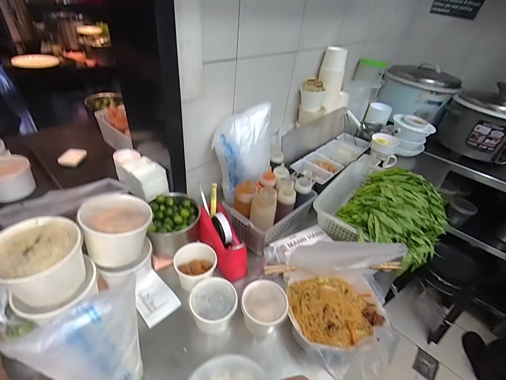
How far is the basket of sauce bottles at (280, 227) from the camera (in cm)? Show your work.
Endpoints: (224, 207), (317, 194)
Physical size: about 27.0 cm
Size in pixels = sqrt((317 - 224)^2 + (207 - 194)^2) = 94 px
Focal length: about 270 px
Distance = focal length * physical size / size in pixels = 270 * 27.0 / 94 = 77.6 cm
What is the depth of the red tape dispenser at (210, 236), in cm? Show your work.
Endpoints: (201, 205), (243, 278)
Physical size: about 22.4 cm
Size in pixels = sqrt((243 - 201)^2 + (278 - 205)^2) = 84 px
Distance = focal length * physical size / size in pixels = 270 * 22.4 / 84 = 72.0 cm
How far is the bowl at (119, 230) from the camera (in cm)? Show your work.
Endpoints: (77, 219), (152, 219)
Physical size: about 16.7 cm
Size in pixels = 152 - 77 = 75 px
Distance = focal length * physical size / size in pixels = 270 * 16.7 / 75 = 60.1 cm
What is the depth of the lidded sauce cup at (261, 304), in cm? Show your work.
Endpoints: (263, 279), (263, 336)
Physical size: about 12.5 cm
Size in pixels = 336 - 279 = 57 px
Distance = focal length * physical size / size in pixels = 270 * 12.5 / 57 = 59.2 cm
